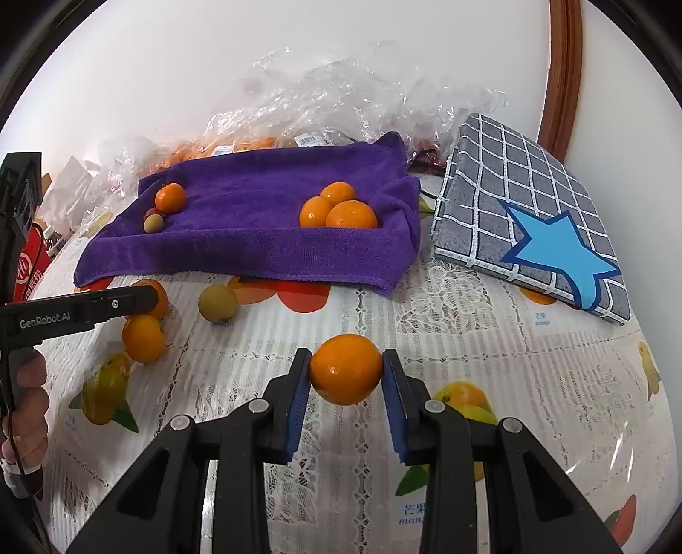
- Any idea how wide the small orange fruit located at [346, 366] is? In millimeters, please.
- 32 millimeters.
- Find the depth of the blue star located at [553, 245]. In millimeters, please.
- 201 millimeters.
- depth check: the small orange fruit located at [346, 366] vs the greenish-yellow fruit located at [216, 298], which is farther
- The greenish-yellow fruit.
